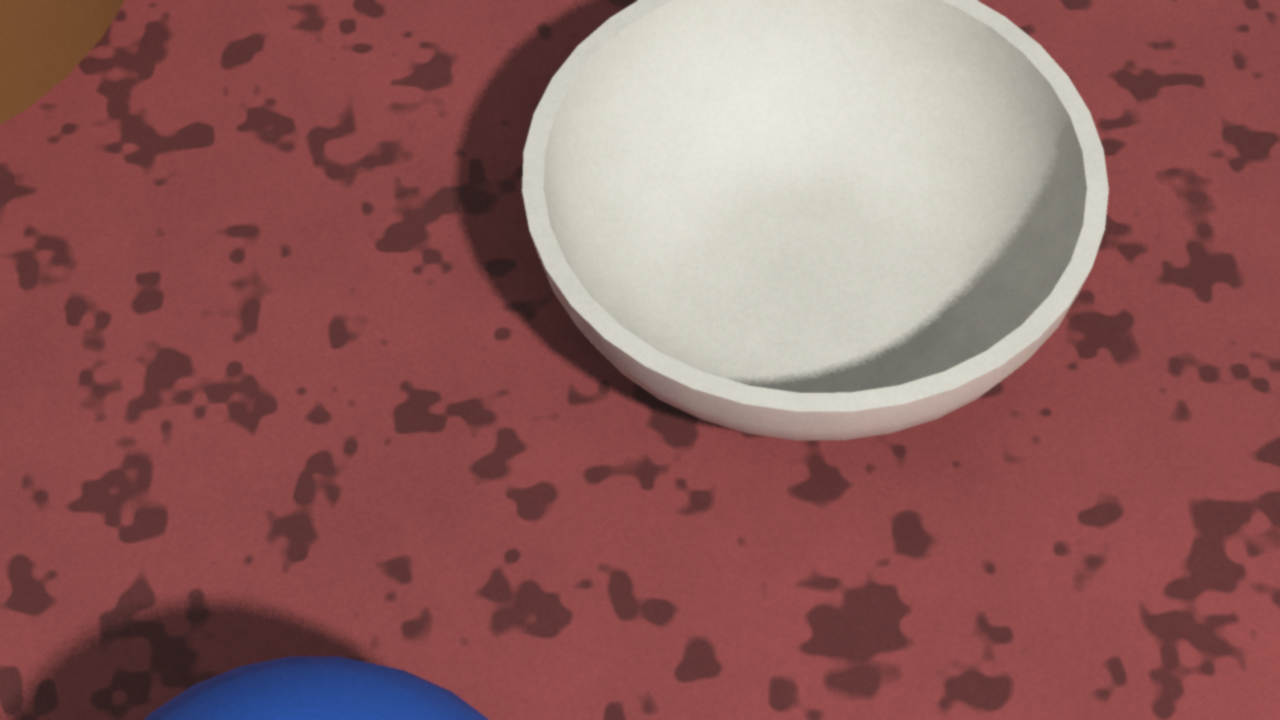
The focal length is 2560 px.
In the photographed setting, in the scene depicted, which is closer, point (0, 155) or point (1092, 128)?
point (1092, 128)

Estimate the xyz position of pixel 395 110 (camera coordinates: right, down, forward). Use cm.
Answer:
(-3.9, -3.9, 40.5)

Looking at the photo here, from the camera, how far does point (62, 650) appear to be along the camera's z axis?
349mm

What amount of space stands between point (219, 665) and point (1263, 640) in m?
0.14

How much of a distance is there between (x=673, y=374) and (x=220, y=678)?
7.9 centimetres

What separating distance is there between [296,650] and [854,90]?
12.1 cm

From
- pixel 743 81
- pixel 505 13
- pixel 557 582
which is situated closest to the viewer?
pixel 557 582

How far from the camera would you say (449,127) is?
403 millimetres

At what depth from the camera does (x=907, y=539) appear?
358mm

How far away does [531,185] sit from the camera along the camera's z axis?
0.36 meters

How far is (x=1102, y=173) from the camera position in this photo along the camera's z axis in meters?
0.36

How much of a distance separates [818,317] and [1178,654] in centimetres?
7.1

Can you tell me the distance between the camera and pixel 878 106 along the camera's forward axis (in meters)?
0.39

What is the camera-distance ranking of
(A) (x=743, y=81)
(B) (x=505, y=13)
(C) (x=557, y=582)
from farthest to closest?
(B) (x=505, y=13) → (A) (x=743, y=81) → (C) (x=557, y=582)

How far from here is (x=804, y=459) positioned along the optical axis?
366mm

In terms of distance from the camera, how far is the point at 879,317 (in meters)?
0.38

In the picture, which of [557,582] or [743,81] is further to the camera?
[743,81]

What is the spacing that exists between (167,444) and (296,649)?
40 millimetres

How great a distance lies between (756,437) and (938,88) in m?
0.06

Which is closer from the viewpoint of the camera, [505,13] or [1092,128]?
[1092,128]

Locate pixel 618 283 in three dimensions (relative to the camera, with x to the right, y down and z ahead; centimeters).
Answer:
(-0.3, -1.1, 37.4)

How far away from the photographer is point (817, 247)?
1.256 feet

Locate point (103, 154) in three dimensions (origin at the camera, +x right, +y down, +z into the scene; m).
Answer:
(-0.084, -0.032, 0.400)
